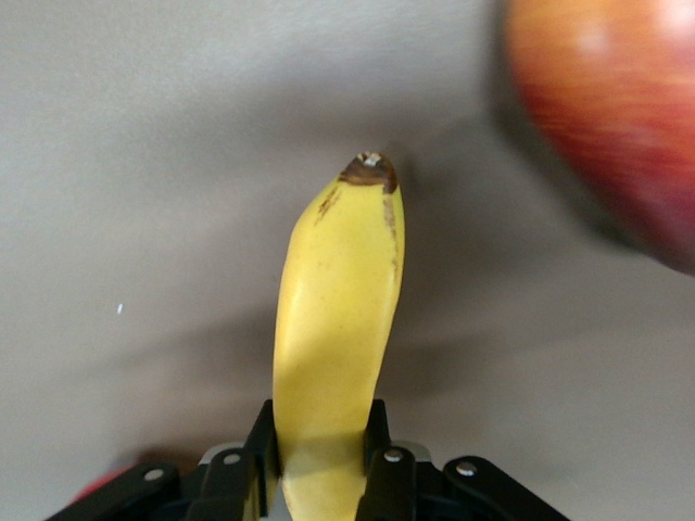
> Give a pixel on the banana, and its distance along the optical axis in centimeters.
(x=336, y=293), 11.2 cm
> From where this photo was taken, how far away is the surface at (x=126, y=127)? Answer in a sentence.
The distance from the camera to the surface at (x=126, y=127) is 14.6 cm.
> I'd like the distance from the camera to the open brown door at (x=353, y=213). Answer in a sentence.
I can't see the open brown door here.
